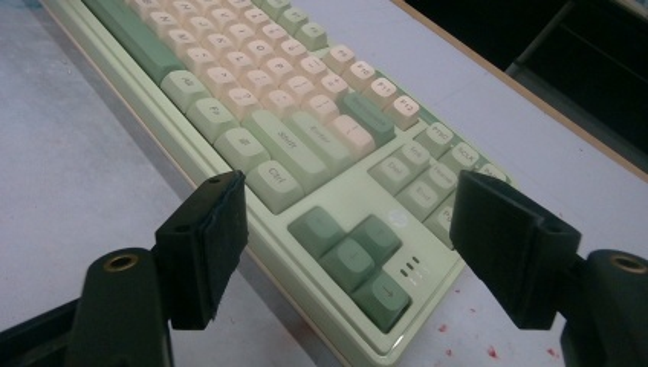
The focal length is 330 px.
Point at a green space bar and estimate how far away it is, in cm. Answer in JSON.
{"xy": [142, 45], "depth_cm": 17.4}
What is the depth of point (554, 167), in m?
0.302
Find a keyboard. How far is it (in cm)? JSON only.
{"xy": [257, 98], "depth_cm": 18.0}
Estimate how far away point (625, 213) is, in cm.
29.5
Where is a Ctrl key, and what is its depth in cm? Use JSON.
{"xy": [272, 184], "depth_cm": 14.5}
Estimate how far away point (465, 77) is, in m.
0.363
